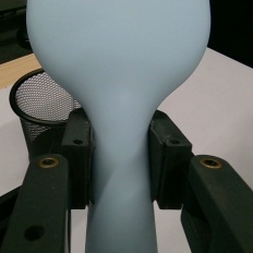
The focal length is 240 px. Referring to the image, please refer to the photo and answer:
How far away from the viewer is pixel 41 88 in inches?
9.99

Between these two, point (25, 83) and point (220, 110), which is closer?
point (25, 83)

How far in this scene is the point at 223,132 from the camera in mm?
357

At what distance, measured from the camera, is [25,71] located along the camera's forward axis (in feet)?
1.413

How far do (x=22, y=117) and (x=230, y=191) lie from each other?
17.8cm

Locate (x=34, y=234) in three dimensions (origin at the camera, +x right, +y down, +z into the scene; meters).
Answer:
(-0.020, 0.024, 0.049)

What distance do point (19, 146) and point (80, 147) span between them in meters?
0.247

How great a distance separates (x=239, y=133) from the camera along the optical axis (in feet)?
1.179

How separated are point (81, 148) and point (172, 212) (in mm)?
214

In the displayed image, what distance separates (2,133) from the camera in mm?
301

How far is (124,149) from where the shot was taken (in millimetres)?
92

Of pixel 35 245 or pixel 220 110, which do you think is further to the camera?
pixel 220 110

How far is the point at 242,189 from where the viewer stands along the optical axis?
6.5 centimetres

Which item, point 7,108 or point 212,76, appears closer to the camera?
point 7,108

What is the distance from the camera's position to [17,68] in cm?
43.5

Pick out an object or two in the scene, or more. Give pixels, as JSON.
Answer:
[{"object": "handle", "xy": [120, 177]}]

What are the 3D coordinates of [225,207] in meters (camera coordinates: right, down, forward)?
(0.023, 0.019, 0.058)

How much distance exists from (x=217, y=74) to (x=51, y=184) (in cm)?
45.7
